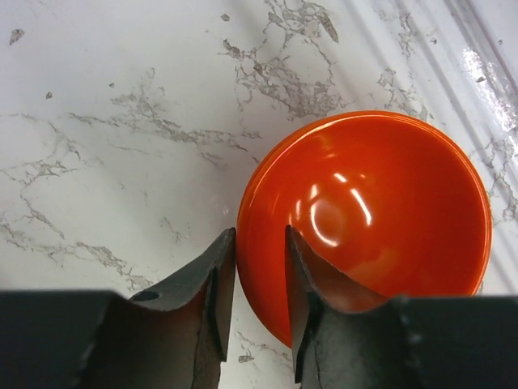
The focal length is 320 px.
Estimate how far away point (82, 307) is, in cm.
3.4
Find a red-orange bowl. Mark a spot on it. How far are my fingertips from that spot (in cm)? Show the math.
Where the fingertips would meet: pixel (260, 235), depth ≈ 14.9 cm
Red-orange bowl: pixel (382, 194), depth ≈ 16.9 cm
Forward = object depth − fingertip depth = 16.9 − 14.9 = 2.0 cm
Right of the fingertips ≈ 6.5 cm
Down from the fingertips ≈ -1.9 cm
Straight-line distance = √(forward² + right² + down²) = √(2.0² + 6.5² + (-1.9)²) = 7.1 cm
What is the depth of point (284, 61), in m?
0.190
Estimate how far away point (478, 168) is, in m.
0.199
